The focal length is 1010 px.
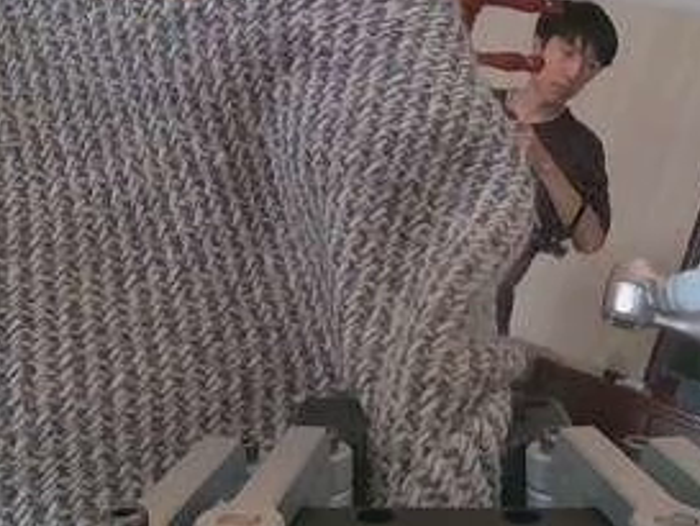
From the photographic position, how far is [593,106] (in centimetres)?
387.5

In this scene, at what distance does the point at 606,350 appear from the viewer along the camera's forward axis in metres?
3.660

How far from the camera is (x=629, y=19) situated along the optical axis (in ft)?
12.660

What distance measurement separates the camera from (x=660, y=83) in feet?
12.396
